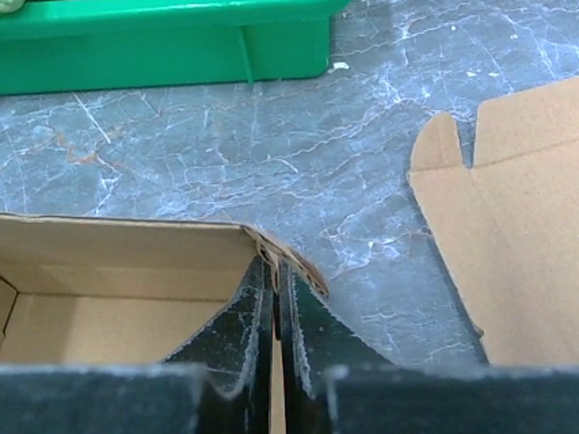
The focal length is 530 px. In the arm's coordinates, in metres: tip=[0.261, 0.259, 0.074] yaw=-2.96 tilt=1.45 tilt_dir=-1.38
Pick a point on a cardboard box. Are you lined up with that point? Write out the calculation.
Cardboard box: pixel (576, 235)
Spot straight below the gripper: (275, 273)
Gap right in the picture: about 0.112 m
Gap up in the picture: about 0.036 m
Picture right, in the arm's axes = (cos(yaw), sin(yaw)) = (cos(-2.96), sin(-2.96)) = (-0.984, -0.181)
Picture up, in the arm's axes = (-sin(yaw), cos(yaw)) = (0.181, -0.984)
Move = gap right * picture right + gap up * picture up = 0.112 * (-0.984, -0.181) + 0.036 * (0.181, -0.984) = (-0.104, -0.056) m
New position = tip + move = (0.261, 0.259) + (-0.104, -0.056) = (0.157, 0.203) m
Distance to move = sqrt((-0.104)^2 + (-0.056)^2) = 0.118 m
Lined up (within 0.02 m)? 0.118 >= 0.02, so no
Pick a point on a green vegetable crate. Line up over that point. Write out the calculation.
Green vegetable crate: pixel (263, 31)
Spot straight below the gripper: (275, 273)
Gap right in the picture: about -0.006 m
Gap up in the picture: about 0.125 m
Picture right, in the arm's axes = (cos(yaw), sin(yaw)) = (cos(-2.96), sin(-2.96)) = (-0.984, -0.181)
Picture up, in the arm's axes = (-sin(yaw), cos(yaw)) = (0.181, -0.984)
Move = gap right * picture right + gap up * picture up = -0.006 * (-0.984, -0.181) + 0.125 * (0.181, -0.984) = (0.029, -0.122) m
New position = tip + move = (0.261, 0.259) + (0.029, -0.122) = (0.290, 0.137) m
Distance to move = sqrt(0.029^2 + (-0.122)^2) = 0.125 m
Lined up already (within 0.02 m)? 0.125 >= 0.02, so no
